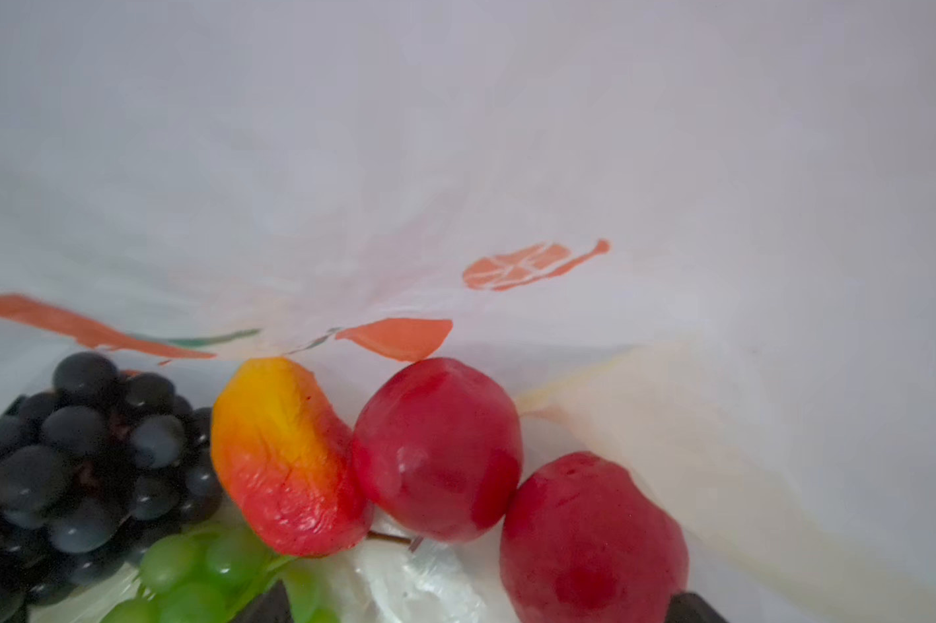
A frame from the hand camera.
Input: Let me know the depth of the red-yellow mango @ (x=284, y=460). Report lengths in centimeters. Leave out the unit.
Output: 15.5
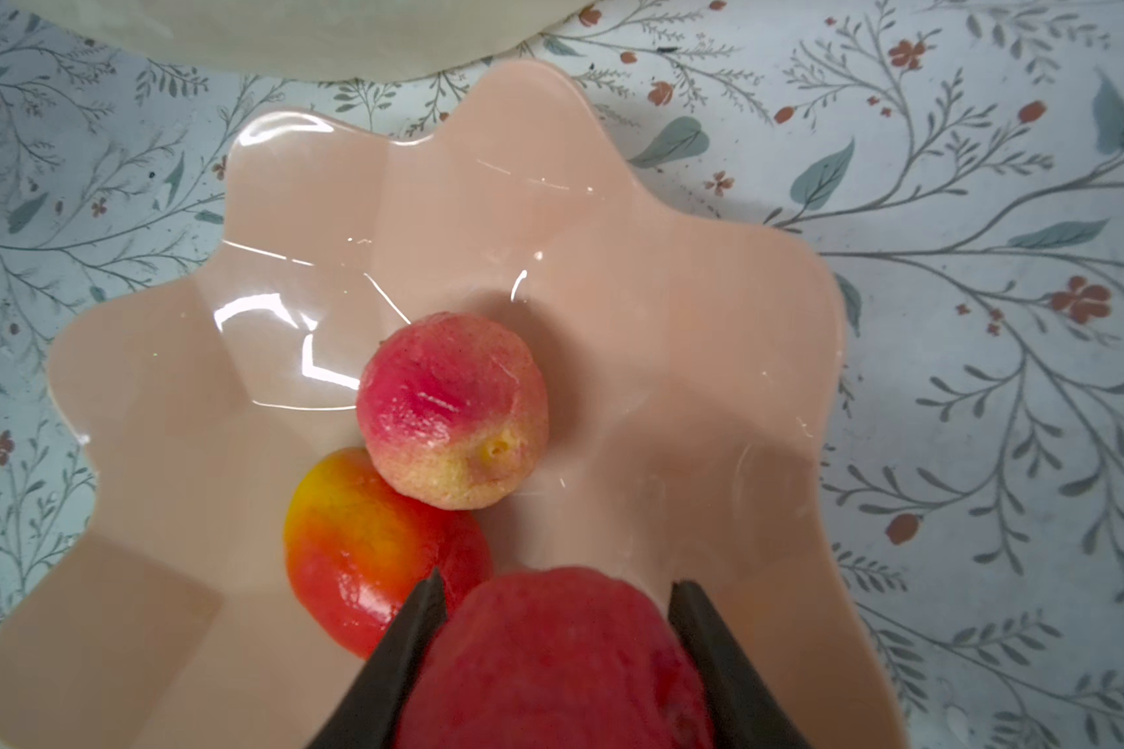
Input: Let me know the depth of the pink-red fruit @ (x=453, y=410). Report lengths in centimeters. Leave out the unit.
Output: 12.6
